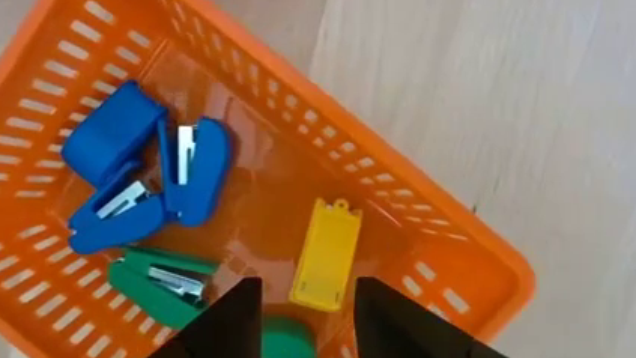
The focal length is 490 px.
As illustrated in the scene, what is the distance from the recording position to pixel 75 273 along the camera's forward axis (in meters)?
0.172

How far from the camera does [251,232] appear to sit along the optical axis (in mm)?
189

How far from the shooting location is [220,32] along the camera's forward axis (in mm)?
131

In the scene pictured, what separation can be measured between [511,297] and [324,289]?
0.058 meters

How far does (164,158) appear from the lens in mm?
169

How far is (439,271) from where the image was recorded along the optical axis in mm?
170

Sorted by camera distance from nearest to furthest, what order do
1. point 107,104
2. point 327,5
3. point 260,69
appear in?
point 260,69 → point 107,104 → point 327,5

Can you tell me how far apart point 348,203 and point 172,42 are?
0.090 metres

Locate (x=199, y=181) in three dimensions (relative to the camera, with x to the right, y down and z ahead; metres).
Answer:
(-0.042, 0.001, 0.169)

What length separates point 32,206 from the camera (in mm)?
176

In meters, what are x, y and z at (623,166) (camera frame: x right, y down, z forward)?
(0.112, -0.004, 0.194)

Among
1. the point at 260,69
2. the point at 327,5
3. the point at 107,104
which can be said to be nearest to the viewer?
the point at 260,69

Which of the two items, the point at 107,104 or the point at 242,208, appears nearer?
the point at 107,104

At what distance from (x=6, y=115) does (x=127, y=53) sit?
0.156 feet

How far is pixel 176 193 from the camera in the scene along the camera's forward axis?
16.9 cm

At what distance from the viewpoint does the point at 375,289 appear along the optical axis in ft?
0.320

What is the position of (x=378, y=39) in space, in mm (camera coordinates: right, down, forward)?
(22, -51, 188)

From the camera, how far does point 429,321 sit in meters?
0.083

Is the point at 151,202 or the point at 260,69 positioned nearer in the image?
the point at 260,69

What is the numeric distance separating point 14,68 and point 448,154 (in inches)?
5.87

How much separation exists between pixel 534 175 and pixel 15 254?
192mm

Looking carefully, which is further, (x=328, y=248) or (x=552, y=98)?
(x=552, y=98)
